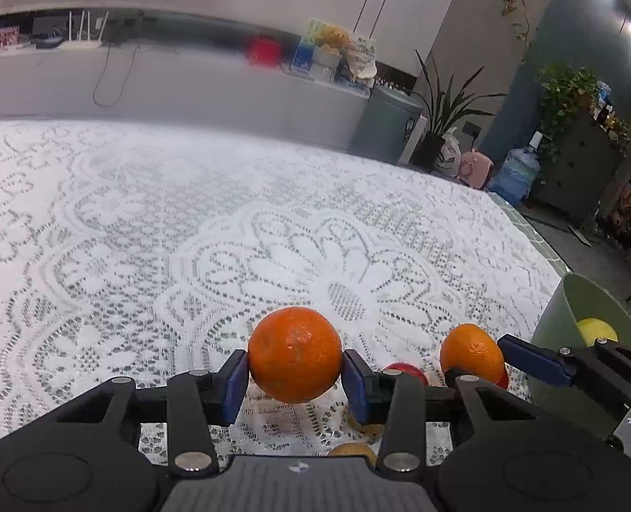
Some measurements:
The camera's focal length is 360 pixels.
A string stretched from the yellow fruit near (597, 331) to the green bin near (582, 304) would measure 4.0 centimeters.
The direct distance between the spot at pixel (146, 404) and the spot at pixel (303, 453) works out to 10.4 centimeters.
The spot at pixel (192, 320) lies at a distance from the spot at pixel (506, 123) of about 274.8 centimeters.
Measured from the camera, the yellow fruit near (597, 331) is 25.6 centimeters away.
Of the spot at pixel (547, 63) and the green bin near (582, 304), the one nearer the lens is the green bin near (582, 304).
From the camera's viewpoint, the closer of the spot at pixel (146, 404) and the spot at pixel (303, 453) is the spot at pixel (146, 404).
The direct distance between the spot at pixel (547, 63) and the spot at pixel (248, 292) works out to 286.5 centimeters.
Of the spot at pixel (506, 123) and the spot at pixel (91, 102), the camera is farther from the spot at pixel (506, 123).
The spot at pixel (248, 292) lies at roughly 23.8 centimeters from the camera.
